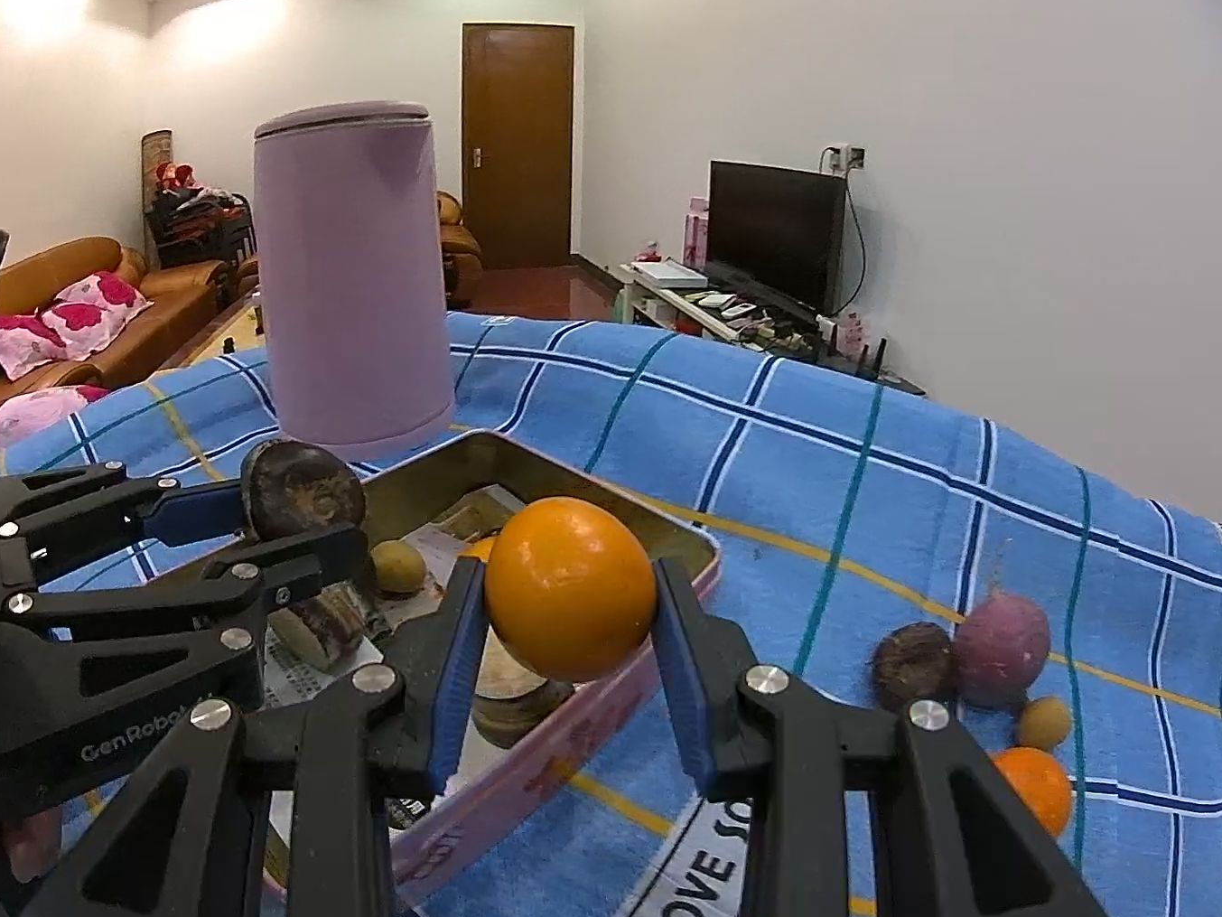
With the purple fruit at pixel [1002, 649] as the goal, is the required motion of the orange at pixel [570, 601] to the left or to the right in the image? Right
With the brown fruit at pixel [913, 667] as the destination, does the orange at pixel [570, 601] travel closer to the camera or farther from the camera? Farther
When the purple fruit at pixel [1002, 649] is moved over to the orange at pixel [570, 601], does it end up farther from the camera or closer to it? Closer
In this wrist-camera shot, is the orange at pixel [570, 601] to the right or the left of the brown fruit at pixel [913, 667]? Left
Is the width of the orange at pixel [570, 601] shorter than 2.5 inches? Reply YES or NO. YES
